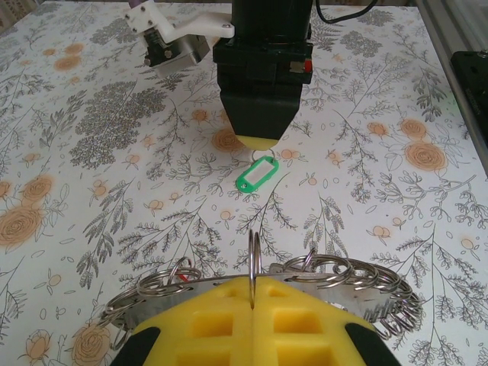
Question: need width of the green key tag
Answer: 0.8 inches

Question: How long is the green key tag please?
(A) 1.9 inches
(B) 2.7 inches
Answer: A

